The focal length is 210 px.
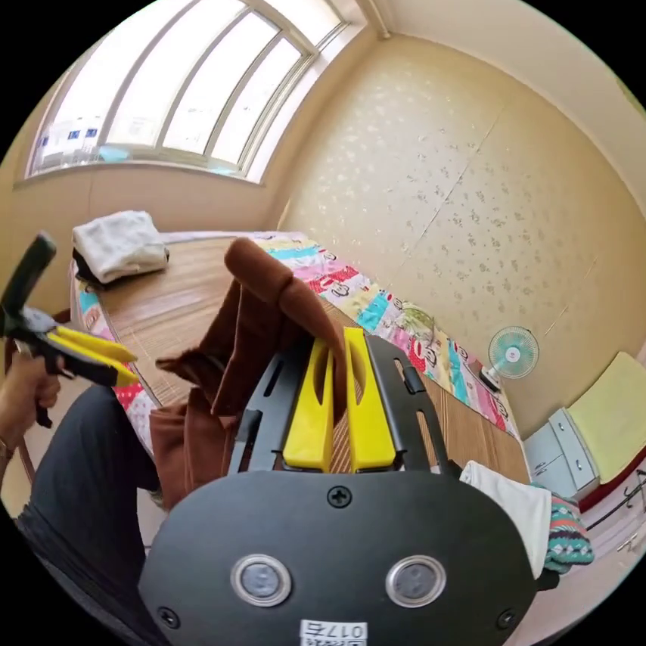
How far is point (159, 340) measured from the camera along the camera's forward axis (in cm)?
47.7

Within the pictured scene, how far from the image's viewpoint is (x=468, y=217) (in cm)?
122.9

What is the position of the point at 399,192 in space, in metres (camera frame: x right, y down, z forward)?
(0.584, -1.034, 1.410)

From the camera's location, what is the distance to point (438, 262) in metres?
1.421

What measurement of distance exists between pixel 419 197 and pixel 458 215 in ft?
1.079

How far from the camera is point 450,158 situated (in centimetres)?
114.9

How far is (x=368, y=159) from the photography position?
1.430 metres

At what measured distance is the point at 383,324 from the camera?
1.161 m

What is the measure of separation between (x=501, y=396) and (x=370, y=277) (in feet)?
4.550

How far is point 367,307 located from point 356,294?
127mm

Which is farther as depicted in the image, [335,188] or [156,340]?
[335,188]

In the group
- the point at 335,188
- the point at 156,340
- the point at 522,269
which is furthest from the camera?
the point at 335,188

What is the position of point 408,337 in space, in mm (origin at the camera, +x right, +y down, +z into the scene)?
(508, 84, 1178)

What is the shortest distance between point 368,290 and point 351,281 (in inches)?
5.40

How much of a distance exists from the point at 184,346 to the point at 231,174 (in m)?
1.544

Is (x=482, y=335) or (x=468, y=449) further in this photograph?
(x=482, y=335)

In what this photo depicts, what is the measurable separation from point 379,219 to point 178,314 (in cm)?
154.1

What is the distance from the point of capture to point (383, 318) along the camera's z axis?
1224 mm

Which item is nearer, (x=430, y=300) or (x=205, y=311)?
(x=205, y=311)

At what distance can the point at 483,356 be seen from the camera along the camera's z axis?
1.394 metres

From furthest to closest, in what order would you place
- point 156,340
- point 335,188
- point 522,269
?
point 335,188
point 522,269
point 156,340

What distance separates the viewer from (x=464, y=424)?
0.740m

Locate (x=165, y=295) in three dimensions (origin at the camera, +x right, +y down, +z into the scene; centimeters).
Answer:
(-53.4, -9.8, 60.1)
